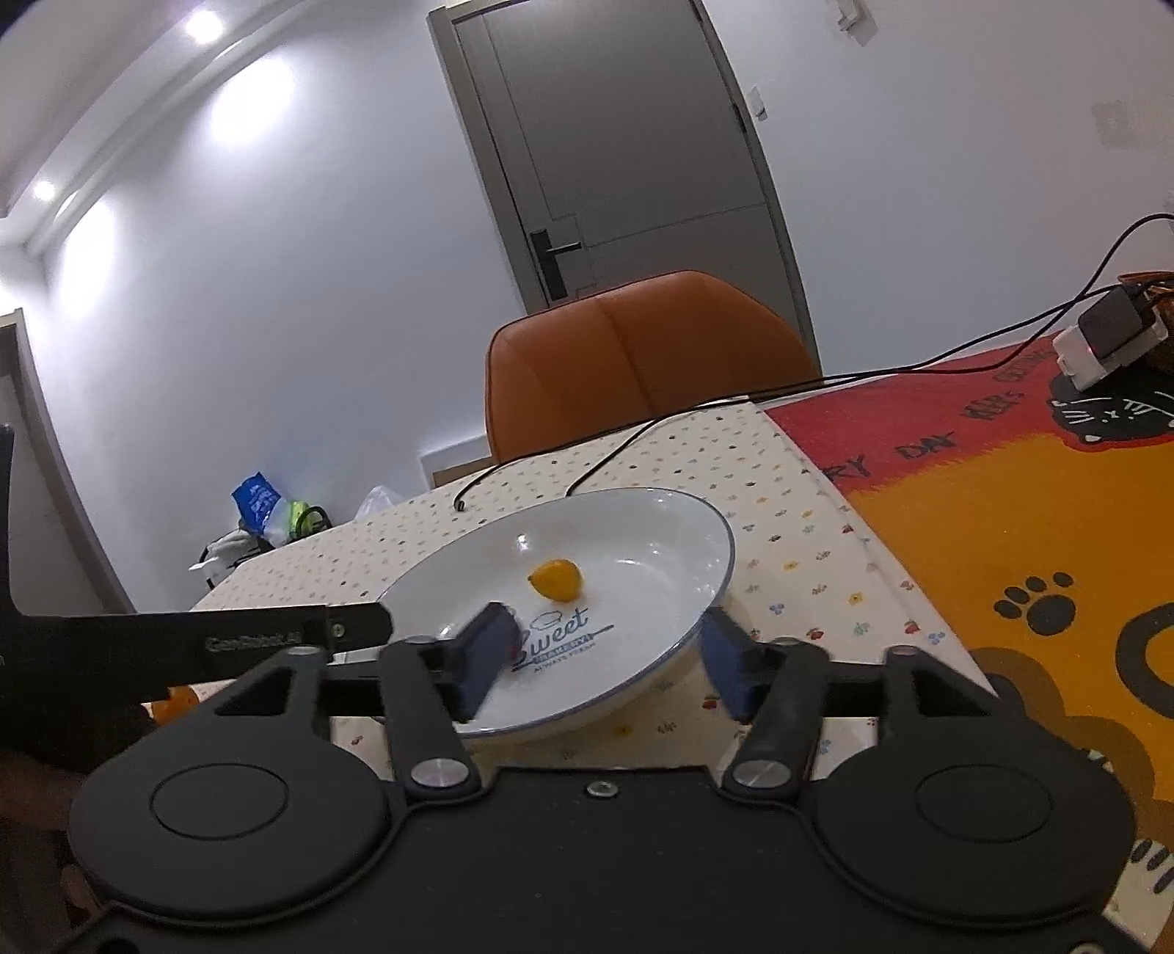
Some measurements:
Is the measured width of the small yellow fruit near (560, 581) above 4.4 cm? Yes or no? No
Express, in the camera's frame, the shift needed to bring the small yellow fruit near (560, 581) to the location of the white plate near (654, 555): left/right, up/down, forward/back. Right 5 cm, up 1 cm and forward 0 cm
